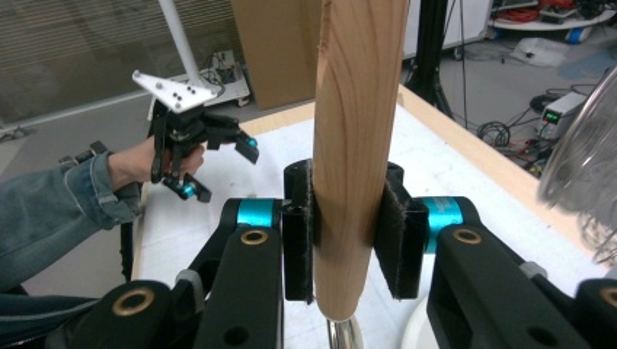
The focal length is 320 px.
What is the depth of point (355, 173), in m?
0.083
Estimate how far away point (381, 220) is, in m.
0.093
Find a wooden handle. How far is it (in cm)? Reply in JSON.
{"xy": [363, 25], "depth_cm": 6.7}
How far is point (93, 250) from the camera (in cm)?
138.3
